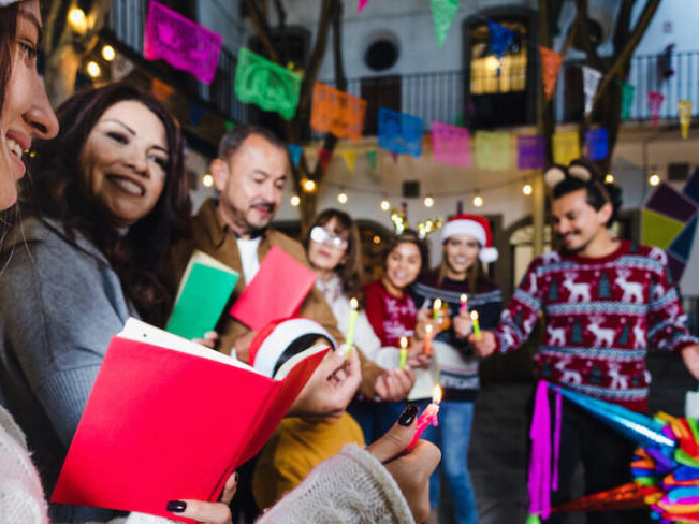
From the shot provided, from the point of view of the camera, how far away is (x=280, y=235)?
1.84 meters

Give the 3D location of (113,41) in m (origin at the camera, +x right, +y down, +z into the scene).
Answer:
(-2.78, -2.59, 4.82)

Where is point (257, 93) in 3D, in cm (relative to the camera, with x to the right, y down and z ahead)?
(-108, -193, 483)

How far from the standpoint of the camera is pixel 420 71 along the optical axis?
9268 millimetres

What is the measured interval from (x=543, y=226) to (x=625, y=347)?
598 centimetres

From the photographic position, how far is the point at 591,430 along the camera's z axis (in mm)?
2103

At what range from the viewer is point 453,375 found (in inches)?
106

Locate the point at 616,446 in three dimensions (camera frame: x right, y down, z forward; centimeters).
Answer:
(123, 85, 205)

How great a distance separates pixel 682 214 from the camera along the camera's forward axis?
843cm

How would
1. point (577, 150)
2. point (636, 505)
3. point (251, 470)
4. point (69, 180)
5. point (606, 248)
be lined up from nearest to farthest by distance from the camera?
point (69, 180) < point (251, 470) < point (636, 505) < point (606, 248) < point (577, 150)

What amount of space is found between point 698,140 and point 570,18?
3.28 m

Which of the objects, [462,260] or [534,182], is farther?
[534,182]

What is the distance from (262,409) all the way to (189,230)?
2.75ft

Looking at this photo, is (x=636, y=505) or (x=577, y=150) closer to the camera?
(x=636, y=505)

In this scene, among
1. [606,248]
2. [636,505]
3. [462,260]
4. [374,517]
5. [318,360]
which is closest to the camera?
[374,517]

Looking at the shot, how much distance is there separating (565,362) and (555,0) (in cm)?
578

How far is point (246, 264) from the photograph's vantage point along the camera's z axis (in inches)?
62.3

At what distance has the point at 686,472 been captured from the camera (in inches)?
60.4

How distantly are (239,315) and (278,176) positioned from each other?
1.77ft

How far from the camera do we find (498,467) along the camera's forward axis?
3.57 metres

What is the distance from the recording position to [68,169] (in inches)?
38.4

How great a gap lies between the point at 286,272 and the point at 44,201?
0.72 m
